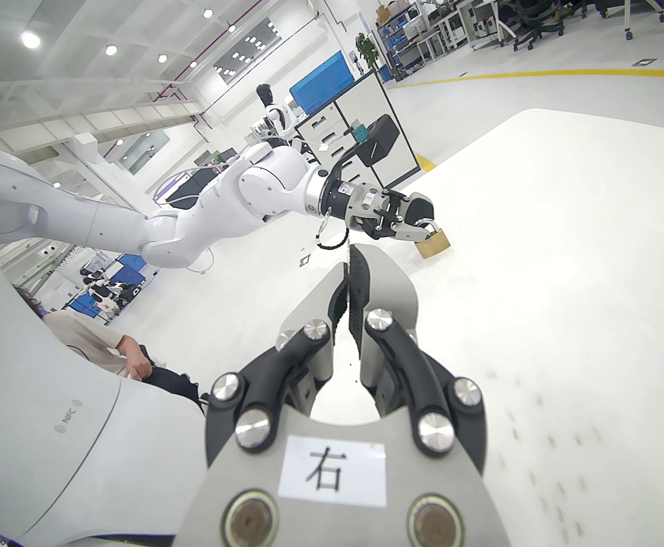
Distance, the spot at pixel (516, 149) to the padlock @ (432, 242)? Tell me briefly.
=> The distance from the spot at pixel (516, 149) to the padlock @ (432, 242) is 251 millimetres.
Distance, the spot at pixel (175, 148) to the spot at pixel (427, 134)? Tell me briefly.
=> The distance from the spot at pixel (175, 148) to the spot at pixel (427, 134) is 5539 millimetres.
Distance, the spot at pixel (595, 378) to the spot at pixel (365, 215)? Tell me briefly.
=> The distance from the spot at pixel (595, 378) to the spot at pixel (365, 215) is 277 millimetres.
